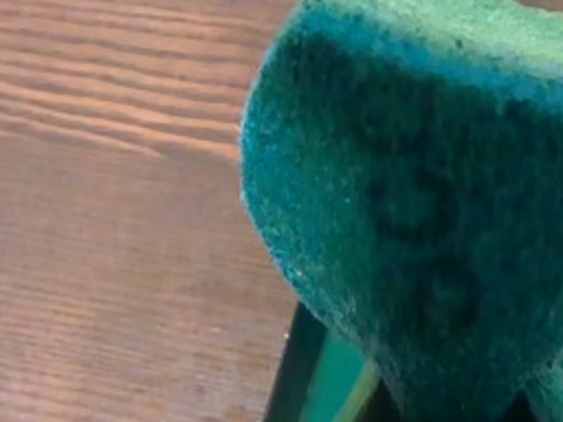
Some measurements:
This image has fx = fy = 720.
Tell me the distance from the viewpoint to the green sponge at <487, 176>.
6.8cm.
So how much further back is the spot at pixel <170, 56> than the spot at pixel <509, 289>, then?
31.3cm.
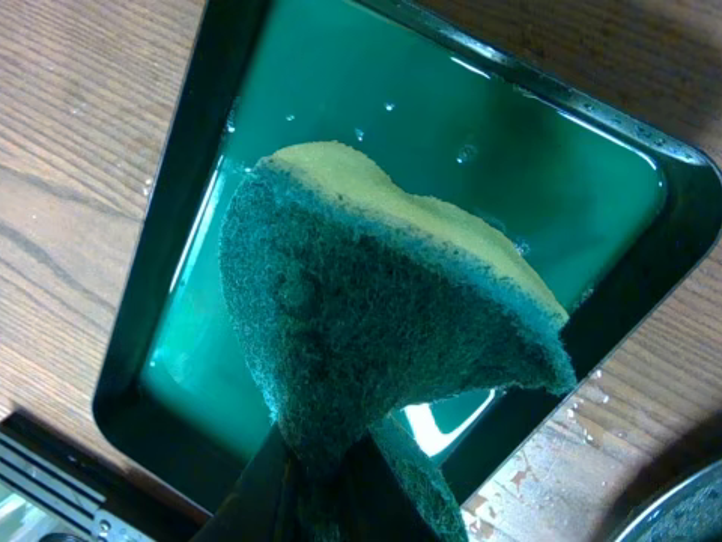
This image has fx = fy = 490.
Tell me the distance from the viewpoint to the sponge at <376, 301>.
7.6cm.
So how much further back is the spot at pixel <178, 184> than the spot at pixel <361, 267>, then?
14.2cm.
